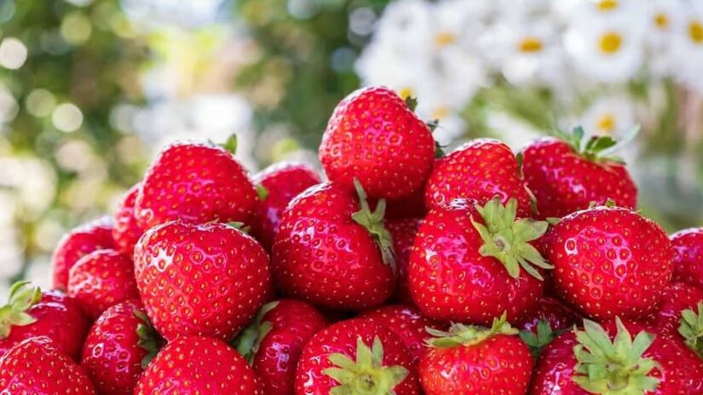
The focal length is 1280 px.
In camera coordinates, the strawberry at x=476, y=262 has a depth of 32.7 centimetres.
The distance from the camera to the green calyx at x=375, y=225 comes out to 35.4 centimetres.
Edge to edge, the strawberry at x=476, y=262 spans 3.4 centimetres.
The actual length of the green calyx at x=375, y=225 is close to 2.8 centimetres.
